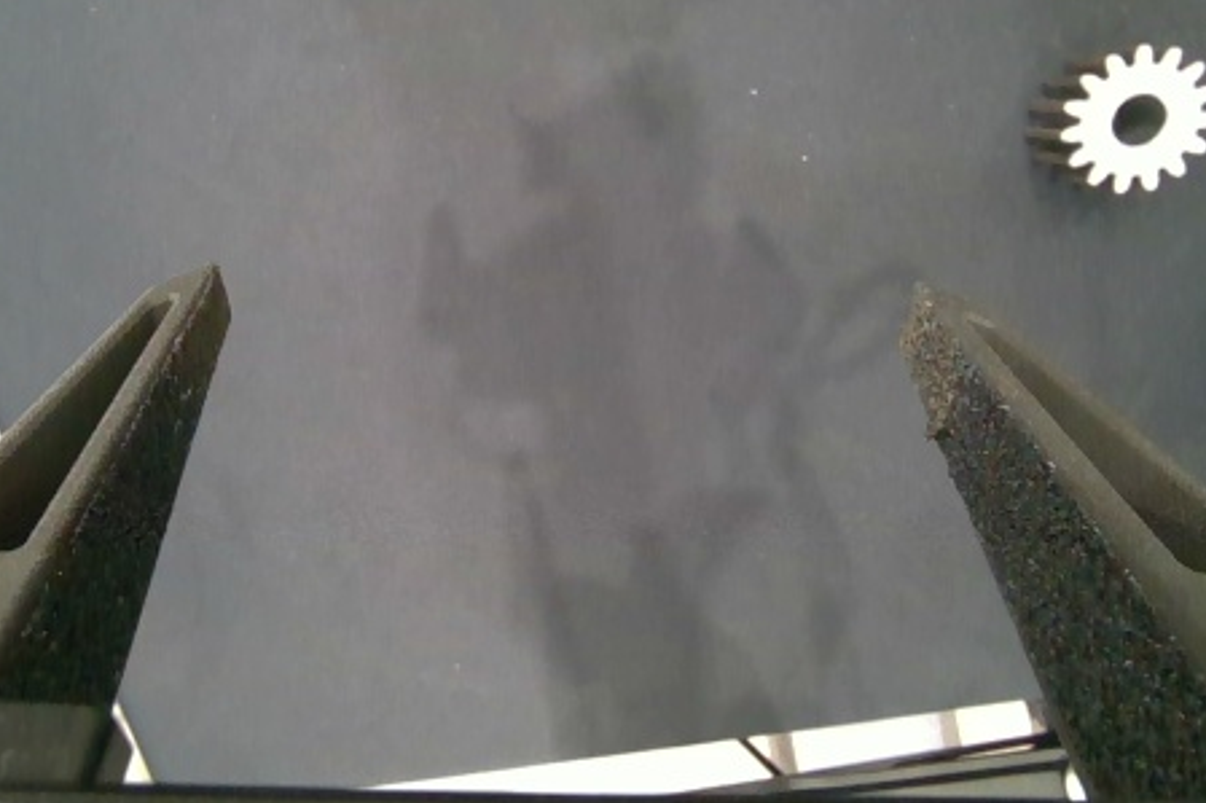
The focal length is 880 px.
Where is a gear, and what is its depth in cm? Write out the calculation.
Pixel: (1121, 116)
Edge pixels: (1103, 62), (1153, 189)
Span in pixels = √((1153 − 1103)² + (189 − 62)²) = 136 px
True span ≈ 4.2 cm
Depth = focal length × true span ÷ span in pixels = 880 × 4.2 ÷ 136 = 27.2 cm
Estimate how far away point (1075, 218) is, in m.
0.292
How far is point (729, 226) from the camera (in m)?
0.307
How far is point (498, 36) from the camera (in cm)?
30.0
